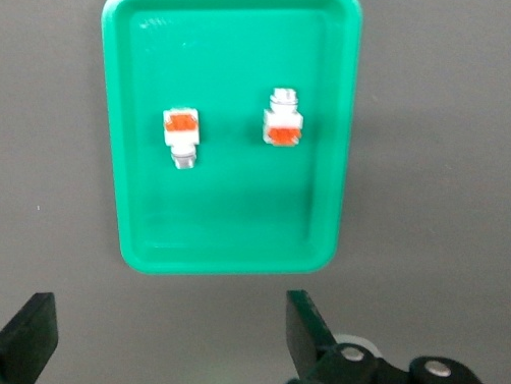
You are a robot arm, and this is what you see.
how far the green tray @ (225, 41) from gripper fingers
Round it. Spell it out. thirty-four centimetres
